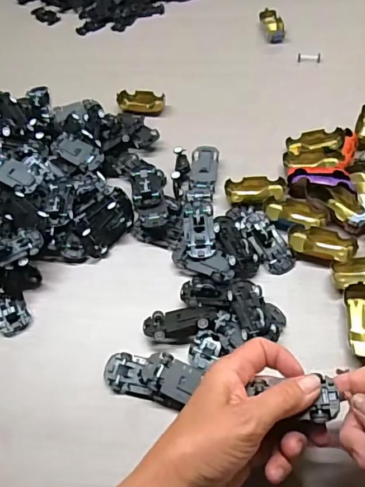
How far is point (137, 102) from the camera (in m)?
0.570
